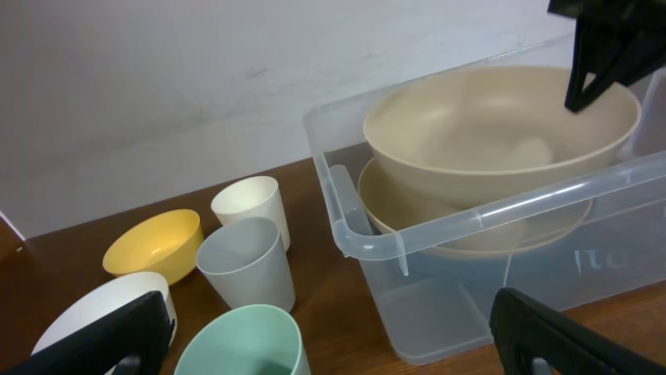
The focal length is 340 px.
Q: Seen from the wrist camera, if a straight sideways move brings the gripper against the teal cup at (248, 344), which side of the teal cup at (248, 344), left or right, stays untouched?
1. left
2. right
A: 1
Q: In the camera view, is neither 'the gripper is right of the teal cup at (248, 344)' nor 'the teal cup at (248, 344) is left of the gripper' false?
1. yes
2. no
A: 1
